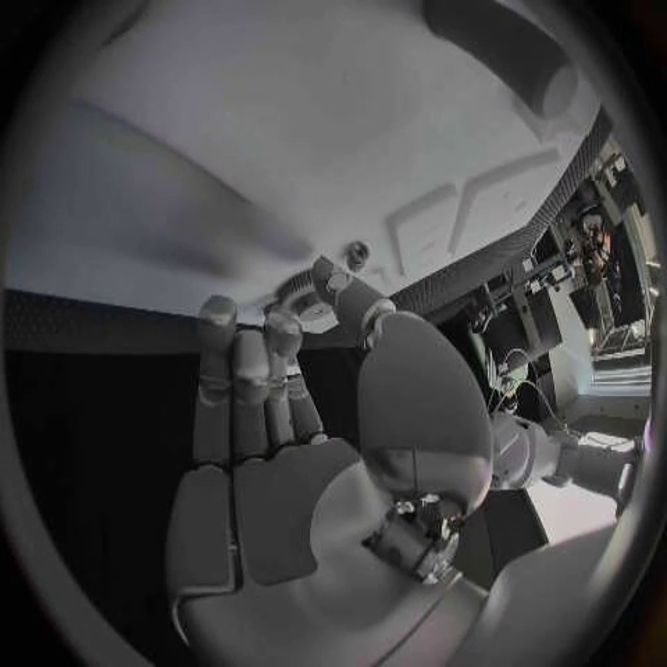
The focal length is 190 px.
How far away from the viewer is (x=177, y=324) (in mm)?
140

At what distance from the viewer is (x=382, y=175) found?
3.01 inches

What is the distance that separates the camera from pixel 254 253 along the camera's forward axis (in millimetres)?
105

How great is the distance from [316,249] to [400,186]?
0.063m

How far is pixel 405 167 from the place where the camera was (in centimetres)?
7.4

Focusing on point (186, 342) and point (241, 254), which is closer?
point (241, 254)

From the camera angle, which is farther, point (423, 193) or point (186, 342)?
point (186, 342)

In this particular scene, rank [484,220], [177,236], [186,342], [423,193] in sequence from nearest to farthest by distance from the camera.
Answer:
[177,236] < [423,193] < [484,220] < [186,342]

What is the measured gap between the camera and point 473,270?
316mm

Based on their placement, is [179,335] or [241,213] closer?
[241,213]

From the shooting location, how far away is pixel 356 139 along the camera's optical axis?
5.5 cm

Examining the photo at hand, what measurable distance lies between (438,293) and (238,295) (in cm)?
43.2

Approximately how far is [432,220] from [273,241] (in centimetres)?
11.5

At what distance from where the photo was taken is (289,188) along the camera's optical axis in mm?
67

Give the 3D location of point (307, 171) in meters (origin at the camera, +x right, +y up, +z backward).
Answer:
(-0.008, 0.050, -0.062)

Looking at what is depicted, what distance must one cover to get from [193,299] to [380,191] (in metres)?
0.138

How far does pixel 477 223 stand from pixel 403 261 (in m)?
0.088

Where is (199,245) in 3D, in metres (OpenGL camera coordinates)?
(-0.068, 0.037, -0.081)

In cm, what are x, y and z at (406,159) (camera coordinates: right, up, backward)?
(3.7, 6.5, -6.9)

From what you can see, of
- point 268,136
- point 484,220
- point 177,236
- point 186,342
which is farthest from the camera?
point 186,342

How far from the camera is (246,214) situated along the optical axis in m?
0.079

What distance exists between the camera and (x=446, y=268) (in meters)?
0.259

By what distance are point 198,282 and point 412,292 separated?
317 millimetres
